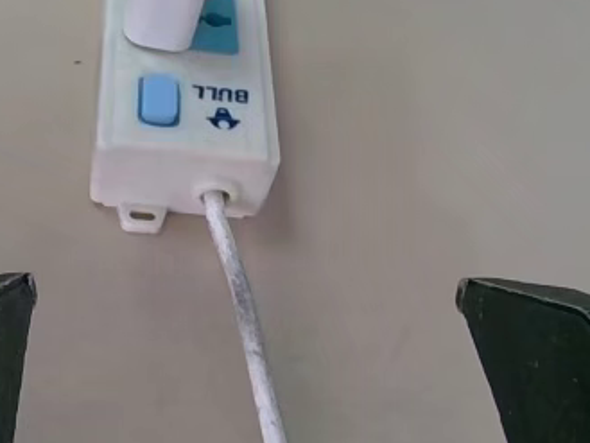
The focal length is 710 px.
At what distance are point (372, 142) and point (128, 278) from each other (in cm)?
11.5

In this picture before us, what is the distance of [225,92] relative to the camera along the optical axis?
0.224 metres

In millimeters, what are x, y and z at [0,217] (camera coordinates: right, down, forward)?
(-97, -1, 223)

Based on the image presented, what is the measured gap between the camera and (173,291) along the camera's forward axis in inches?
9.05

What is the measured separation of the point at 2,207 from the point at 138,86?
62mm

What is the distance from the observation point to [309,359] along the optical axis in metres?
0.228

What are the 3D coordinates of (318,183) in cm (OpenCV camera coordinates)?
(0.8, -1.4, 26.8)

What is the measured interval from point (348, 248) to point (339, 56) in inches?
3.76

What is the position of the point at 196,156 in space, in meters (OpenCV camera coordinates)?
(-0.030, -0.019, 0.210)

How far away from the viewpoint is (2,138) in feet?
0.781

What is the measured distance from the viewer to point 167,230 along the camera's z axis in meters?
0.240

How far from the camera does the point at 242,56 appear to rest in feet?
0.773

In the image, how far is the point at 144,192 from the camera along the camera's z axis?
0.218 meters

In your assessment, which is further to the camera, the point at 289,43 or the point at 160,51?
the point at 289,43

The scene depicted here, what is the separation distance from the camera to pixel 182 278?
0.233m

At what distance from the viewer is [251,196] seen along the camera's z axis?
0.228 metres

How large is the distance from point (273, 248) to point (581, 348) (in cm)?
17.2

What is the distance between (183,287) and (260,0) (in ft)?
0.349

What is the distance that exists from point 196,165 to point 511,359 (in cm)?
13.6
